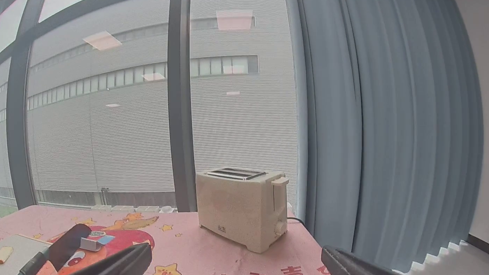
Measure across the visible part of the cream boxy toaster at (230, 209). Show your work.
Physical span: about 23.8 cm
Edge pixels: (197, 209), (287, 211)
Apparent span = sqrt((287 - 197)^2 + (211 - 209)^2) = 90 px
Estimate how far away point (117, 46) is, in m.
0.892
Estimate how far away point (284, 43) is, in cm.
85.5
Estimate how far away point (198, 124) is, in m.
0.917
